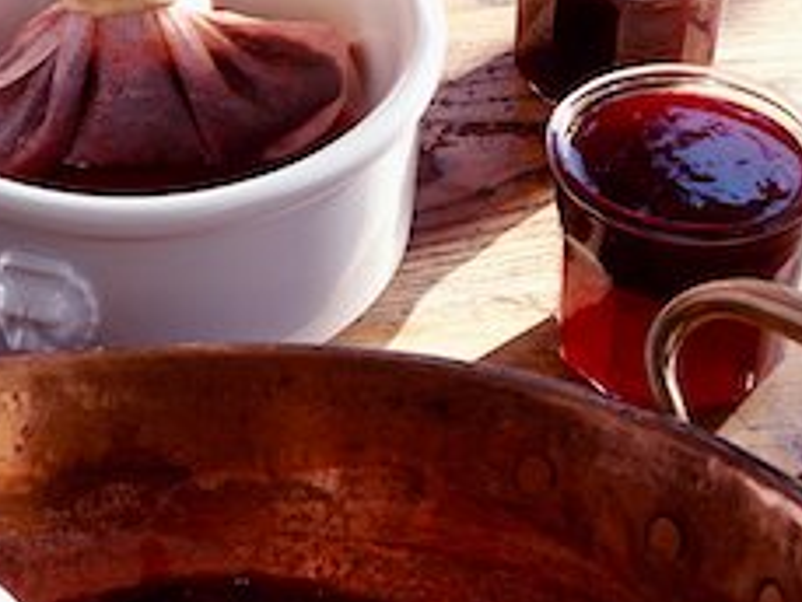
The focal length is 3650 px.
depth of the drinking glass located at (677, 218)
136 cm
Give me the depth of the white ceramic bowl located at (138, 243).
132 cm
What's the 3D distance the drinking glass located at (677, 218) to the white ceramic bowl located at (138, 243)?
20 cm
